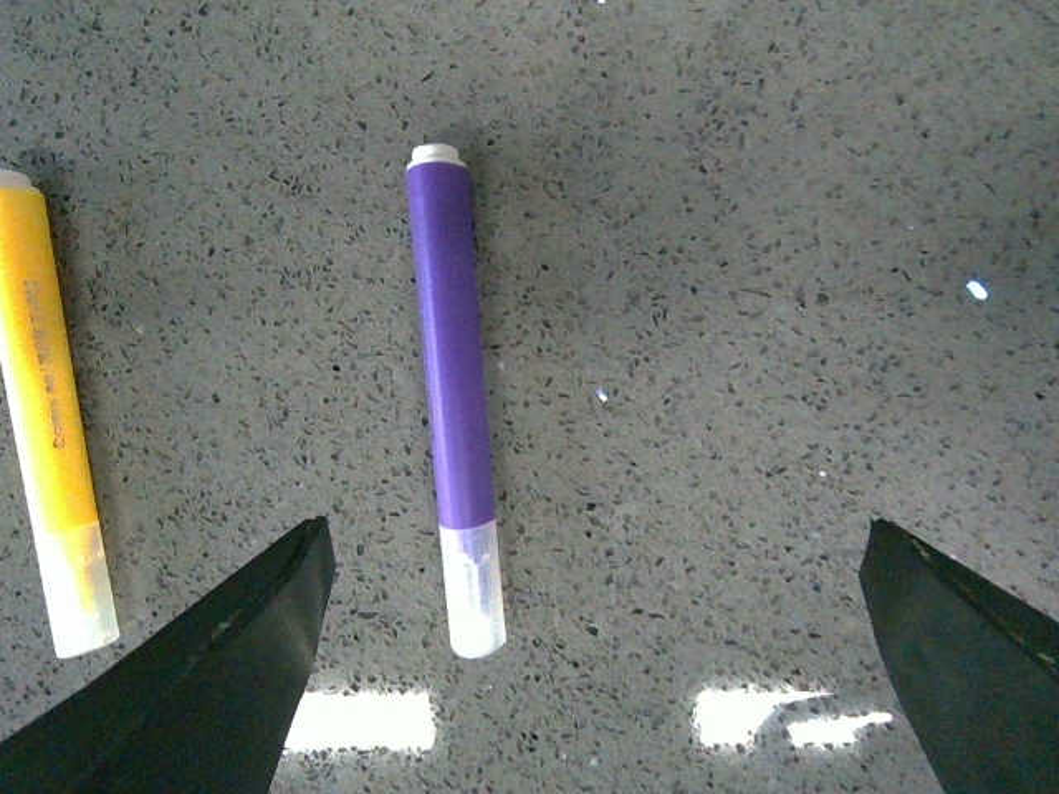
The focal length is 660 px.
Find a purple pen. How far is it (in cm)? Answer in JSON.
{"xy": [439, 182], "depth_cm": 16.3}
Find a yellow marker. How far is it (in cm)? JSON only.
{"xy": [35, 348], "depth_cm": 17.3}
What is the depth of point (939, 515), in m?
0.17
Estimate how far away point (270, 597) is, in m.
0.08
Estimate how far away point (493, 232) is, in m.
0.17
